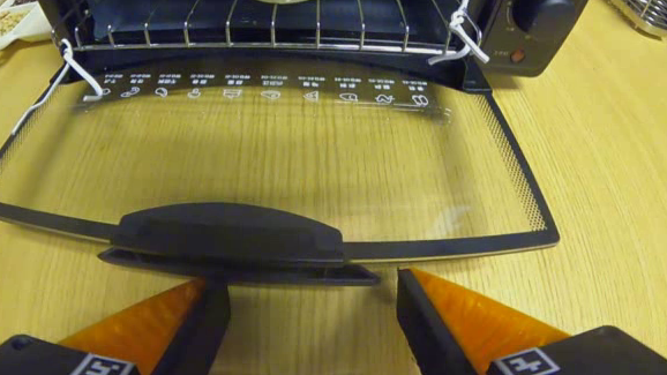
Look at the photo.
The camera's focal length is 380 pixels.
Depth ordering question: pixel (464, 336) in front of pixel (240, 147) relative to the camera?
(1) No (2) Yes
2
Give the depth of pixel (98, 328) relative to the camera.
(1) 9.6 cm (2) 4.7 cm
1
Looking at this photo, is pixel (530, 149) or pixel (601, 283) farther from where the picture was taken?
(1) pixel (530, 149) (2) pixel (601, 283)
1
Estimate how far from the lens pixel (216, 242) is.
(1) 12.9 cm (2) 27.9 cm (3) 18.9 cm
1
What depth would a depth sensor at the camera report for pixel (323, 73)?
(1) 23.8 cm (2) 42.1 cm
1
